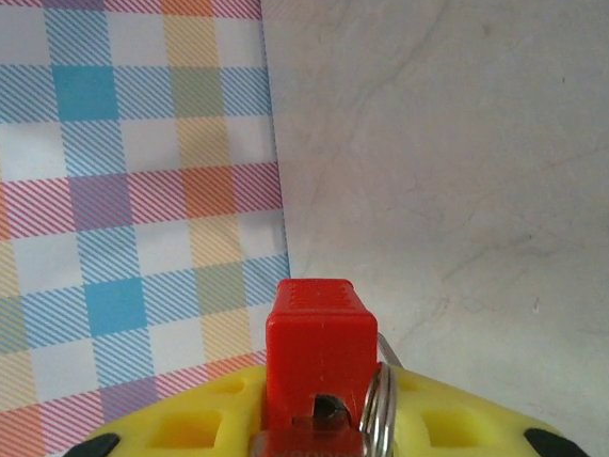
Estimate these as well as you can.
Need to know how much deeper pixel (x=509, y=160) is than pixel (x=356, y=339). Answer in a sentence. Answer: Relative to the camera, pixel (x=509, y=160) is deeper than pixel (x=356, y=339) by 19.9 cm.
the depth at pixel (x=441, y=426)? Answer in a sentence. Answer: Relative to the camera, pixel (x=441, y=426) sits at a depth of 7.1 cm.
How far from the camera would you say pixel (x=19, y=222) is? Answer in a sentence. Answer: By my estimate, pixel (x=19, y=222) is 64.6 cm from the camera.
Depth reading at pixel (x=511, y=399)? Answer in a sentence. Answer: Pixel (x=511, y=399) sits 29.9 cm from the camera.
